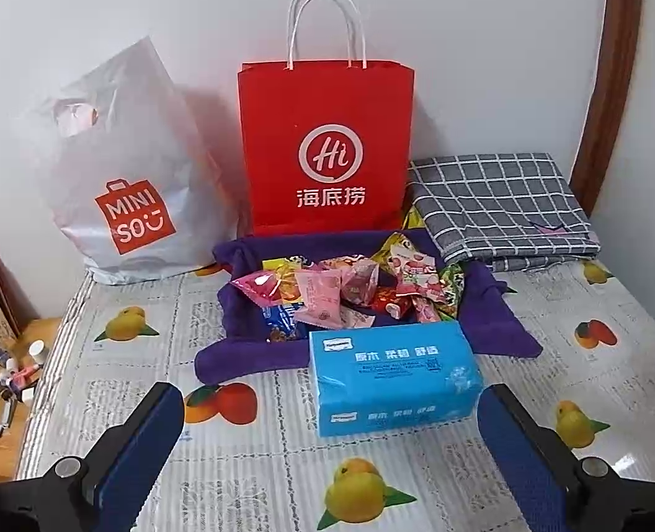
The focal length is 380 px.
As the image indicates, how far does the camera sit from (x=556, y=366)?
0.388 meters

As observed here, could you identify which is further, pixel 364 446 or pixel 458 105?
pixel 458 105

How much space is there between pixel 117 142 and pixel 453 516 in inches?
19.74

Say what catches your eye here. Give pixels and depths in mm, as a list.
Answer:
- folded grey checked cloth (502, 201): 600 mm
- purple cloth (499, 332): 397 mm
- white MINISO plastic bag (127, 180): 407 mm
- fruit-print tablecloth (276, 502): 274 mm
- red paper bag (329, 149): 479 mm
- blue tissue pack (391, 378): 317 mm

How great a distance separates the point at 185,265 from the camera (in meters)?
0.518

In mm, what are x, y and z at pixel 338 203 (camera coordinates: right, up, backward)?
(16, 88, -532)

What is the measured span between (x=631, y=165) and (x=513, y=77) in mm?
307

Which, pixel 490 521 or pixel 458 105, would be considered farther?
pixel 458 105

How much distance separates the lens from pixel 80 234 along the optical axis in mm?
444

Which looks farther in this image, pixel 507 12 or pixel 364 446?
pixel 507 12

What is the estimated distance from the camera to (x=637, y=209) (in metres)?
0.570

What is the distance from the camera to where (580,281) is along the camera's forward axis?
52.1cm

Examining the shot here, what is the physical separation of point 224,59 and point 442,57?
335 mm

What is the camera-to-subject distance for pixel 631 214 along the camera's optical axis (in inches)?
23.15

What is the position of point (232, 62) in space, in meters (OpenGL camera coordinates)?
(-0.136, 0.292, -0.479)

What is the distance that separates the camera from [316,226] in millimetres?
549

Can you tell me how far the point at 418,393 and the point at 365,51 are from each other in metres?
0.475

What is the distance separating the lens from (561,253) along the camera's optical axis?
53.6cm
